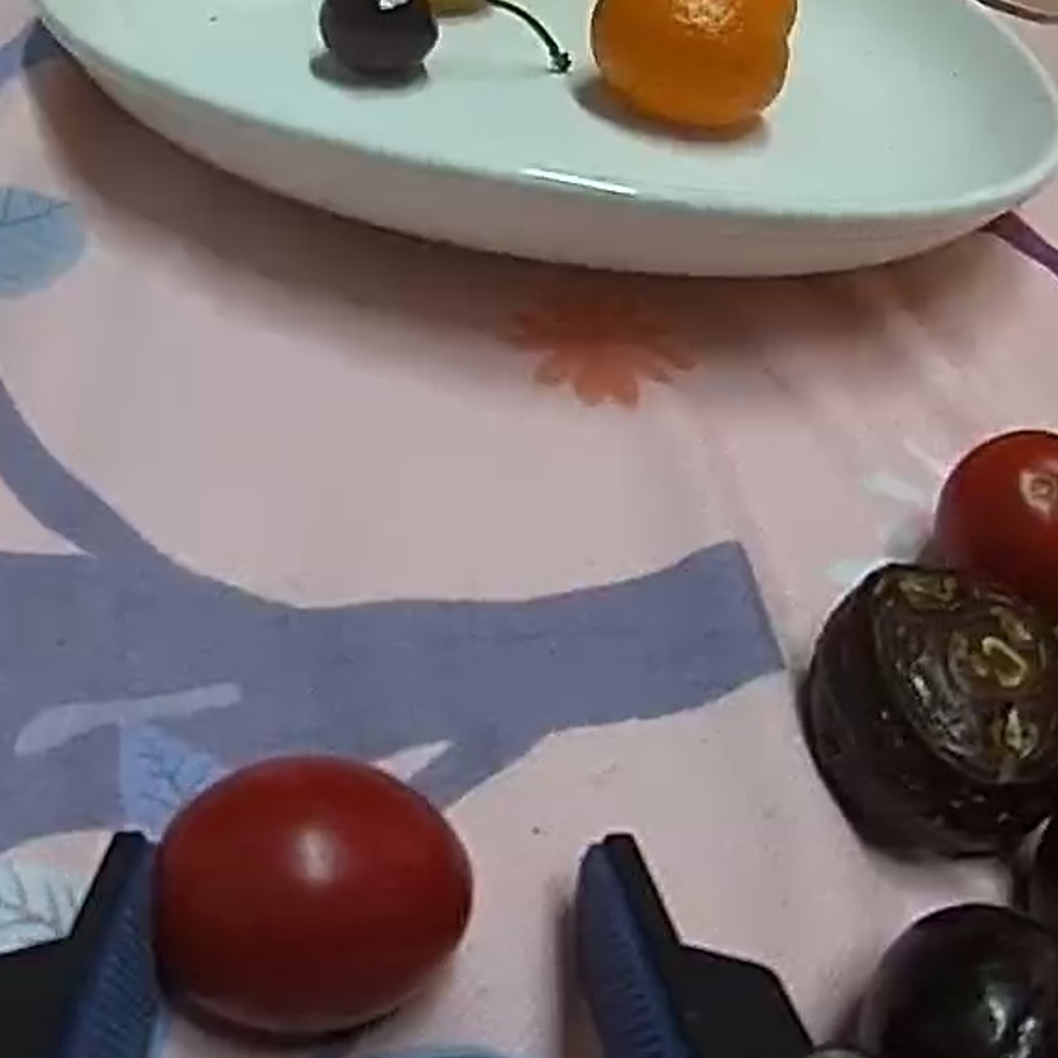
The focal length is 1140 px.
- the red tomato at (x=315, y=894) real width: 3.2 centimetres
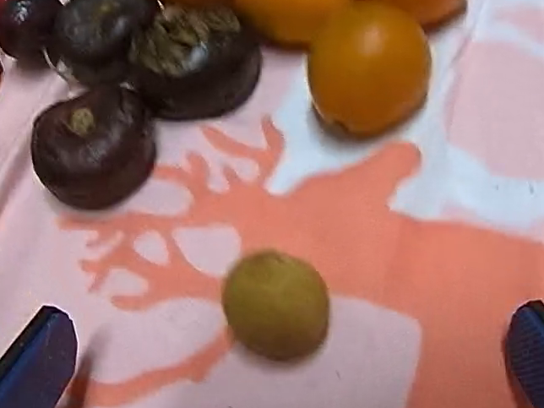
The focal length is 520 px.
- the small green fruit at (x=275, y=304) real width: 2.5 centimetres
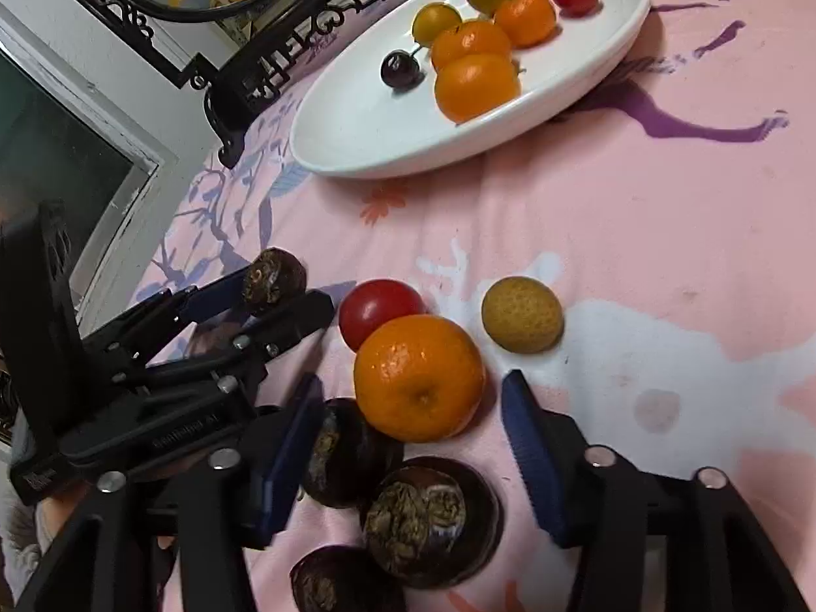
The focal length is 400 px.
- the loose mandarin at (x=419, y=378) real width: 3.9 centimetres
